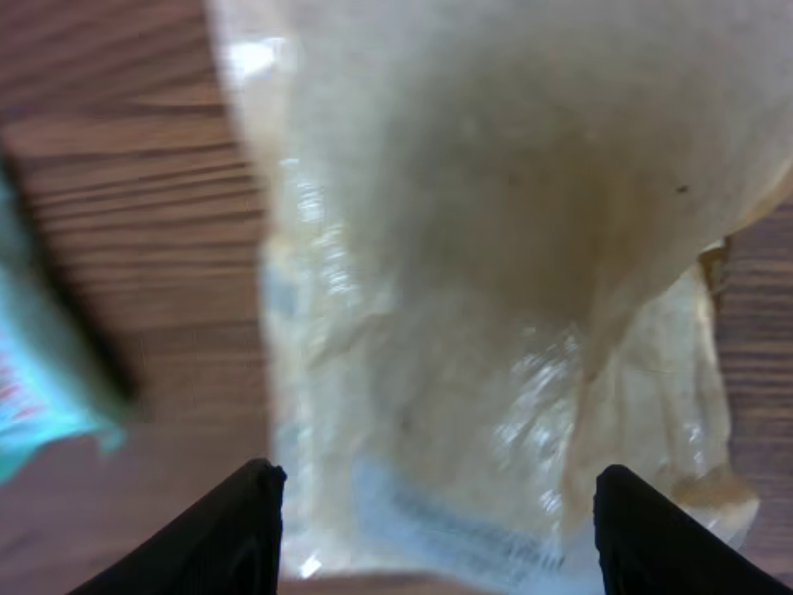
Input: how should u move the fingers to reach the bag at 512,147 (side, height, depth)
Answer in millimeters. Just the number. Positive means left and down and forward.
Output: -16, -48, +73
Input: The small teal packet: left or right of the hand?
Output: left
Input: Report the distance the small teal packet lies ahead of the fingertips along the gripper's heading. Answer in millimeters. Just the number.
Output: 64
